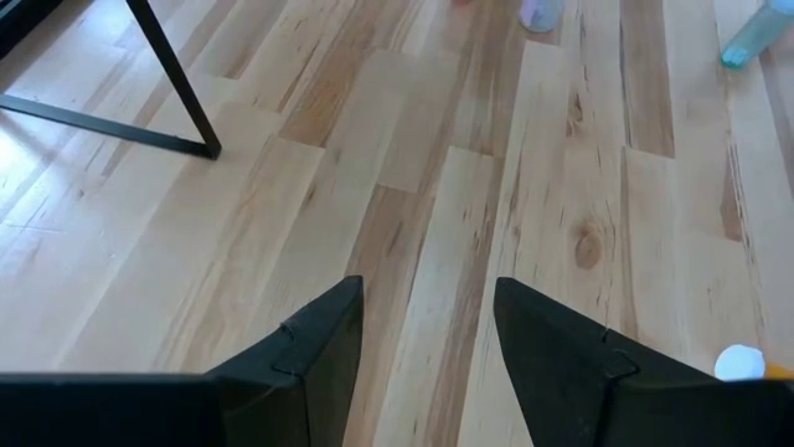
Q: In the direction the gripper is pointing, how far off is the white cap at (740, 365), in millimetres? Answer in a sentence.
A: The approach-axis offset between the TCP and the white cap at (740, 365) is 90 millimetres.
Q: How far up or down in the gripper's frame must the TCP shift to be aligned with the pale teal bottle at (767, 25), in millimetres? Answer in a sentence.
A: The up/down offset of the pale teal bottle at (767, 25) from the tool axis, in the gripper frame, is 100 millimetres up.
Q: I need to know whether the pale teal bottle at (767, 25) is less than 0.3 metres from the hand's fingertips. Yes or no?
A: No.
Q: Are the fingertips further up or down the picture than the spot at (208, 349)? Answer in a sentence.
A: In the picture, the fingertips appear further up.
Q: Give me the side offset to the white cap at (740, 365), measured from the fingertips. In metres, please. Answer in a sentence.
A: The side offset from the fingertips to the white cap at (740, 365) works out to 0.183 metres right.
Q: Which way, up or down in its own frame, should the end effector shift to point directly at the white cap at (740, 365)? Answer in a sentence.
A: In the end effector's frame, the vertical direction toward the white cap at (740, 365) is down.
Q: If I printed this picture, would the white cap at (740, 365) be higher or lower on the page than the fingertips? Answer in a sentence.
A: In the picture, the white cap at (740, 365) appears lower than the fingertips.
